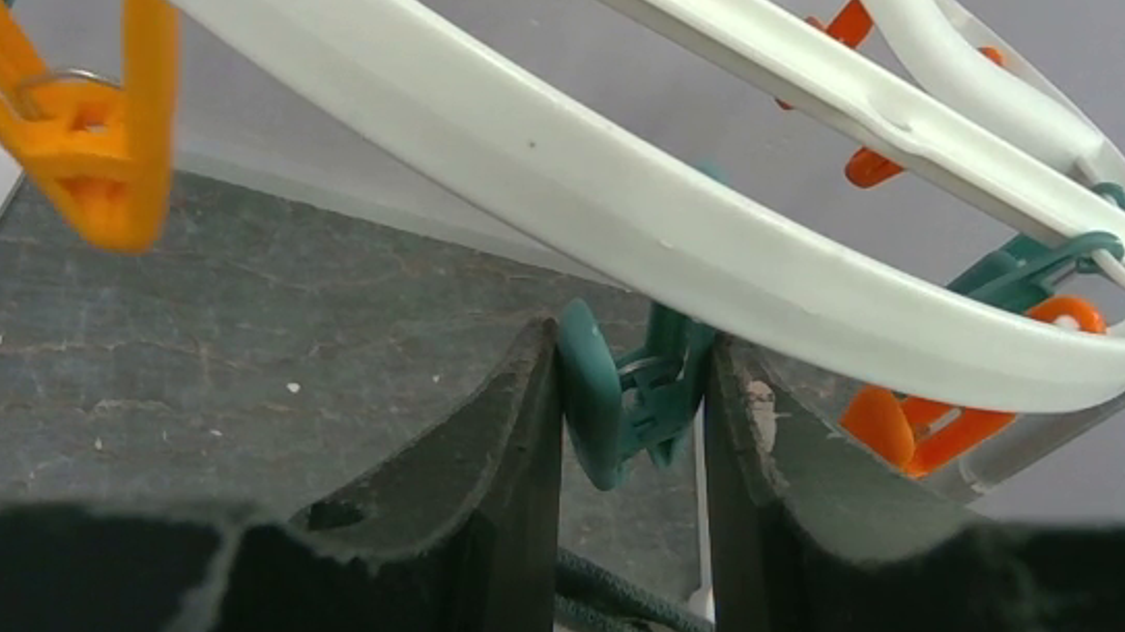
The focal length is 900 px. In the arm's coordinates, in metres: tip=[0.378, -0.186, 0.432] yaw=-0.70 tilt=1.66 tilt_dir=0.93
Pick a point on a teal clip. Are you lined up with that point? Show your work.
Teal clip: at (591, 394)
Where the gripper would land if lowered straight down: below the picture
Gap right in the picture ≈ -0.009 m
Gap up in the picture ≈ -0.016 m (measured in the arm's xy plane; from this camera angle, the point appears above the landing spot)
Picture right, in the arm's axes = (cos(yaw), sin(yaw)) = (cos(-0.70), sin(-0.70)) = (0.765, -0.644)
Picture up, in the arm's axes = (-sin(yaw), cos(yaw)) = (0.644, 0.765)
Move = gap right × picture right + gap up × picture up = -0.009 × (0.765, -0.644) + (-0.016) × (0.644, 0.765) = (-0.017, -0.006) m
Goal = tip + move = (0.378, -0.186) + (-0.017, -0.006) = (0.361, -0.192) m
Distance to move = √((-0.017)² + (-0.006)²) = 0.018 m
Lined up (within 0.02 m)? 0.018 < 0.02, so yes
